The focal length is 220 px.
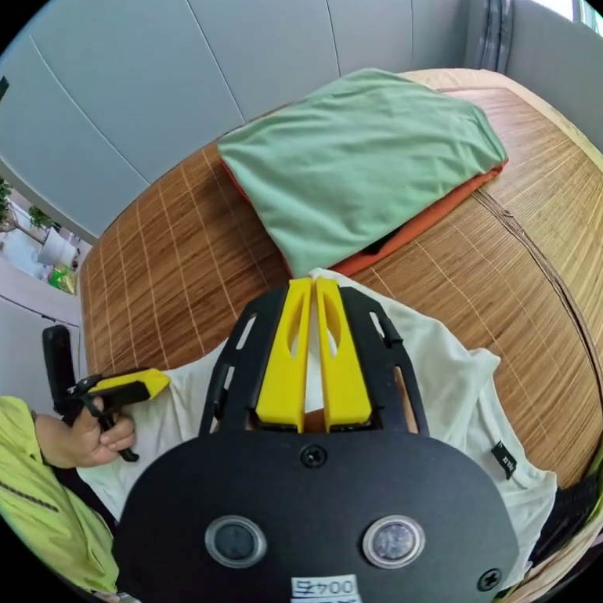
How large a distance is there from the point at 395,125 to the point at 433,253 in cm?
17.6

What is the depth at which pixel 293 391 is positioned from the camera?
6.8 centimetres

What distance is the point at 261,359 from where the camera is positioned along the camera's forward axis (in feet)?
0.252

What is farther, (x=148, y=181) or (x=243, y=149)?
(x=148, y=181)

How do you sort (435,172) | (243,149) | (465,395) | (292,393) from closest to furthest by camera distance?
(292,393) < (465,395) < (435,172) < (243,149)

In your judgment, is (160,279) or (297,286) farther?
(160,279)

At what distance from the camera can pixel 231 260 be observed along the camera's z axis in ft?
0.909

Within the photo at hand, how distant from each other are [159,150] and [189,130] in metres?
0.075

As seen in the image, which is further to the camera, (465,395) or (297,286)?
(465,395)

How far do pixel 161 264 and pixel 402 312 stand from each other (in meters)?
0.345

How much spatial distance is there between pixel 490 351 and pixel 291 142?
0.344 m

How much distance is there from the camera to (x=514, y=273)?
0.183 m

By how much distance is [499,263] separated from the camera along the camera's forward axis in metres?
0.192

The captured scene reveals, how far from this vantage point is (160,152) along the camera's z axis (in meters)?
0.331

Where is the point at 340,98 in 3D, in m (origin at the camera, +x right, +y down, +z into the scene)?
(0.052, -0.303, 0.236)

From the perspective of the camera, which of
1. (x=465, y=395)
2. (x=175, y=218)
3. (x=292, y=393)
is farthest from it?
(x=175, y=218)

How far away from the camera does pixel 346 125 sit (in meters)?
0.226

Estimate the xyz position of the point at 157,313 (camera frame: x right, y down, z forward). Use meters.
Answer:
(-0.211, 0.020, 0.282)

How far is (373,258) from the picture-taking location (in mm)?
227

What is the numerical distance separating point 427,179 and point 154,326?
0.403 m

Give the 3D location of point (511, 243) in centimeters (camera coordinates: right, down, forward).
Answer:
(27.0, -7.1, 19.2)

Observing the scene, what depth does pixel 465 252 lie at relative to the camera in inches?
8.14

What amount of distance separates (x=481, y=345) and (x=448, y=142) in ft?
0.814
